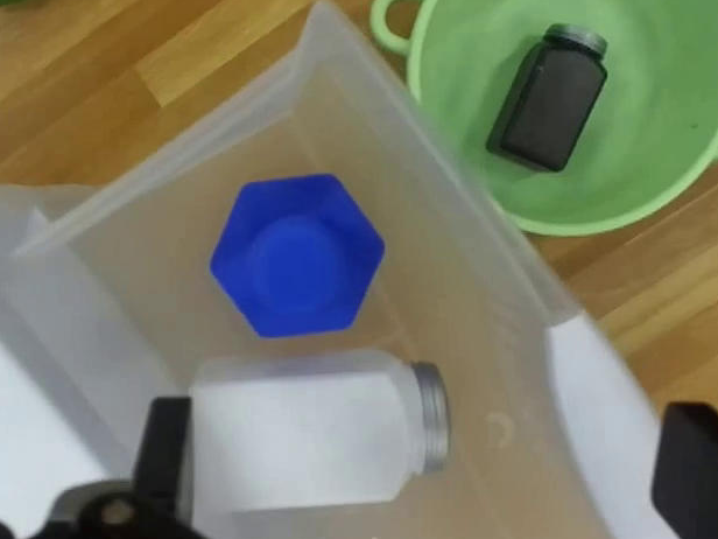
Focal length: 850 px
Given the lime-green bowl at [666, 90] and the grey-capped white seasoning bottle at [300, 434], the farther one from the lens is the lime-green bowl.
Taking its longest dimension, the black bottle at [554, 103] measures about 0.070m.
The breadth of the black bottle at [554, 103] is about 0.041m.
As for the black bottle at [554, 103] and the open drawer at [479, 531], the farther away is the black bottle.
